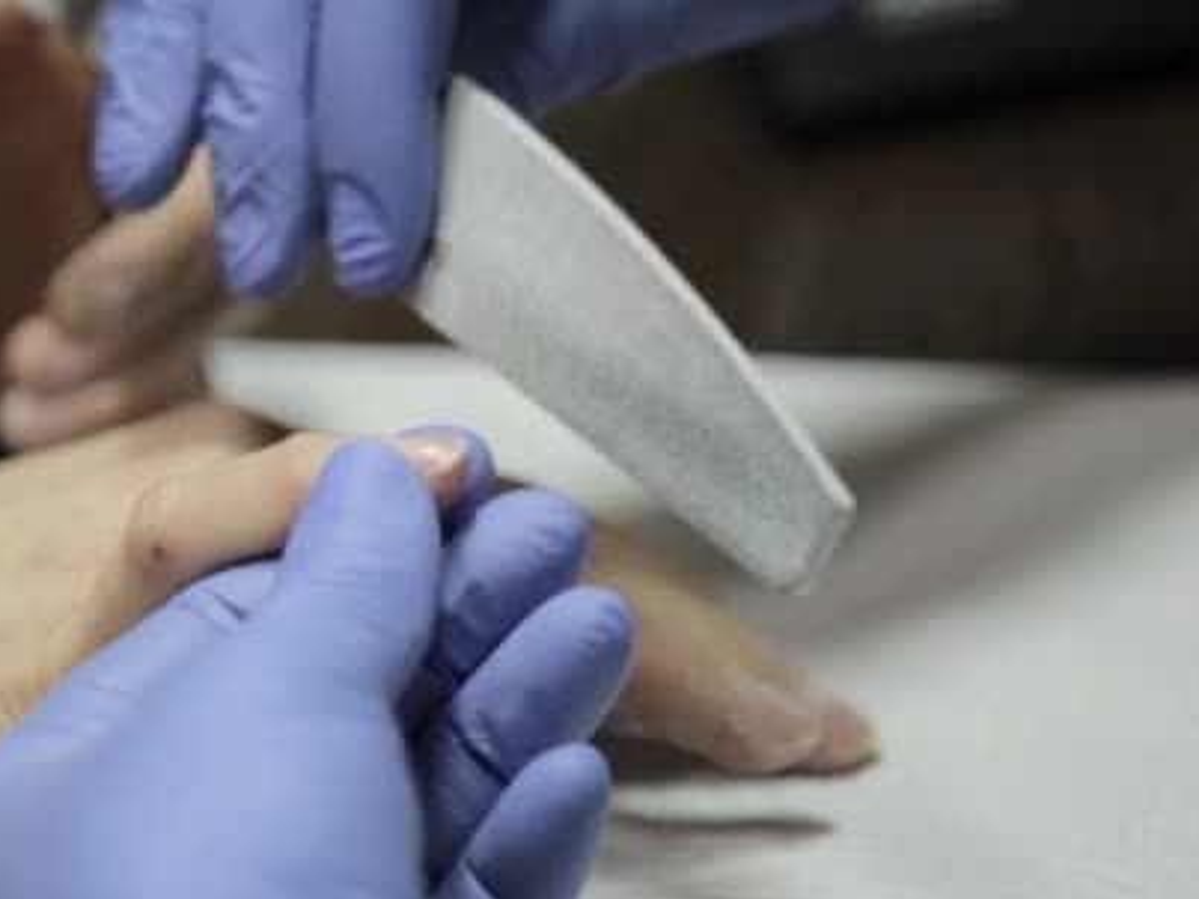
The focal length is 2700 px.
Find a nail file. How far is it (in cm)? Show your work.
Location: (617, 343)
Edge pixels: (444, 141), (819, 570)
Size in the image = sqrt((819 - 444)**2 + (570 - 141)**2) = 570 px
True size ~ 8.5 cm
Depth = focal length * true size / size in the image = 2700 * 8.5 / 570 = 40.3 cm
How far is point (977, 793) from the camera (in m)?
0.415
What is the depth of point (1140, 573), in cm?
46.9
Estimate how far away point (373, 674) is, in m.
0.348
